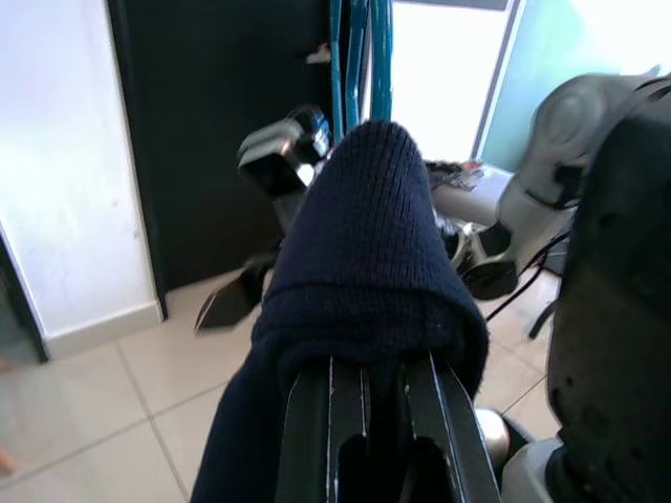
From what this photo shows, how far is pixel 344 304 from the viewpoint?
78 mm

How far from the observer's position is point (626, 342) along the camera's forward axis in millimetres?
277

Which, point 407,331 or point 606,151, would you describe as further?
point 606,151

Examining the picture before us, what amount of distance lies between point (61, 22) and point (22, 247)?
571 mm

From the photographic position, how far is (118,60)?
3.480 feet

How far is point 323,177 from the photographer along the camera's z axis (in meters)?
0.101

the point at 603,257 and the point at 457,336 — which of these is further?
the point at 603,257

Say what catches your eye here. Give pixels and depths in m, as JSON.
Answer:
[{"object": "fabric", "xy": [367, 261], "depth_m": 0.082}]

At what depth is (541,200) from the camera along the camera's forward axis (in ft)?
1.270

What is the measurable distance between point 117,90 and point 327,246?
4.006 ft

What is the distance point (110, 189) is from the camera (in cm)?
118.0

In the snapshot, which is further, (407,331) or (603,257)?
(603,257)

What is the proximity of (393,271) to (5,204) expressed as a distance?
1.294 m

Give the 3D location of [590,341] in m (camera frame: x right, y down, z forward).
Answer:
(0.182, 0.067, 0.307)

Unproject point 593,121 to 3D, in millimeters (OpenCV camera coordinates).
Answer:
(188, -95, 314)

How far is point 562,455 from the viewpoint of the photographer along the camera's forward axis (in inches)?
14.37

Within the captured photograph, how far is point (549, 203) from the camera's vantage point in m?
0.383

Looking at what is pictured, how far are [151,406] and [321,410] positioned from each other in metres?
1.358
